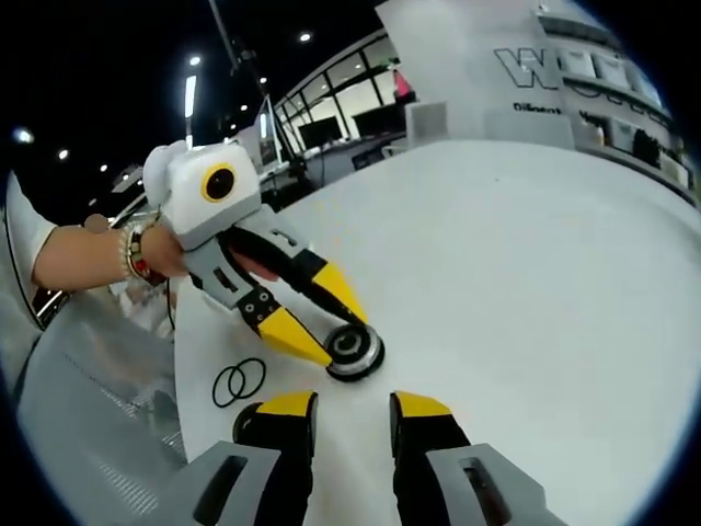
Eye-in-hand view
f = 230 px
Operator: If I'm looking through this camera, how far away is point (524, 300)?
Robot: Approximately 14.8 cm.
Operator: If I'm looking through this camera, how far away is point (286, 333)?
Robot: Approximately 13.2 cm.
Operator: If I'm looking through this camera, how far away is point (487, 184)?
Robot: Approximately 34.3 cm.
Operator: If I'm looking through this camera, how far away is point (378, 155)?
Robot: Approximately 192.3 cm.
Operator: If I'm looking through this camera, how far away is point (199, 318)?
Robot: Approximately 28.7 cm.
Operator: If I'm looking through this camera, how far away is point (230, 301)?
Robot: Approximately 13.1 cm.
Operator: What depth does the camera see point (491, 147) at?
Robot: Approximately 60.3 cm.
